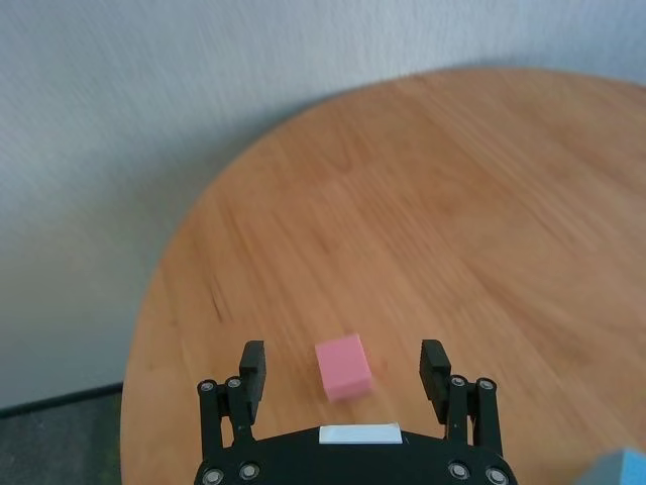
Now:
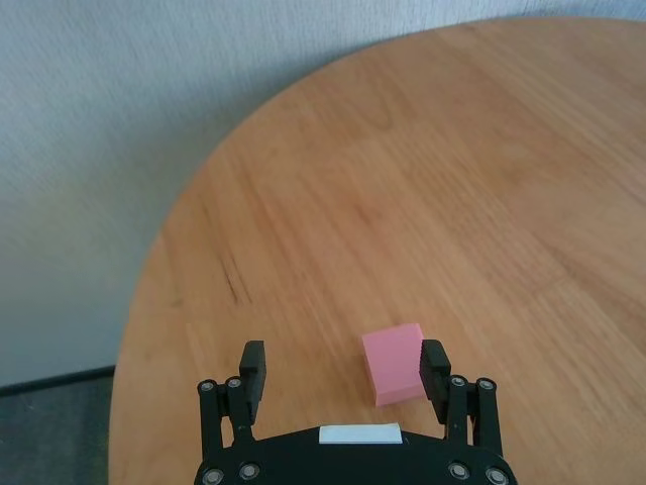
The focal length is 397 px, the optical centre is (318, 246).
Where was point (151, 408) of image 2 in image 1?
[153, 408]
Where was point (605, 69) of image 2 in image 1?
[529, 114]
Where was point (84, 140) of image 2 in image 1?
[92, 182]
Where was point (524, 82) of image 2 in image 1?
[463, 127]
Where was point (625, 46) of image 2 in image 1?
[546, 95]
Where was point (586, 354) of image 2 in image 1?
[495, 354]
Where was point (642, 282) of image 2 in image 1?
[543, 295]
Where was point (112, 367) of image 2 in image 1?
[117, 383]
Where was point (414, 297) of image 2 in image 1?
[363, 313]
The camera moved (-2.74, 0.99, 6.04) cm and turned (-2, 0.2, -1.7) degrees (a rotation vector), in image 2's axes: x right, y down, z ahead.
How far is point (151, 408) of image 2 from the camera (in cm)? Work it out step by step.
Match in image 1: (153, 408)
Lens distortion: small
With the camera's turn undone = (153, 408) rotated by (2, -0.2, 1.7) degrees = (149, 387)
Shift in y = 387 - 408 = -21 px
Pixels from centre = 387 - 246 = 141 px
Depth = (focal length * move down - pixels from centre * move ahead) / shift = (397 * 0.99 - 141 * 6.04) / (-21) = (393.03 - 851.64) / (-21) = -458.61 / (-21) = 21.8 cm
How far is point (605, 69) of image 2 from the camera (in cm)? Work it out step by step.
Match in image 1: (529, 114)
Lens distortion: small
With the camera's turn undone = (529, 114) rotated by (2, -0.2, 1.7) degrees = (534, 105)
Shift in x = 534 - 605 = -71 px
Pixels from centre = 534 - 318 = 216 px
Depth = (focal length * move right - pixels from centre * move ahead) / shift = (397 * (-2.74) - 216 * 6.04) / (-71) = (-1087.78 - 1304.64) / (-71) = -2392.42 / (-71) = 33.7 cm
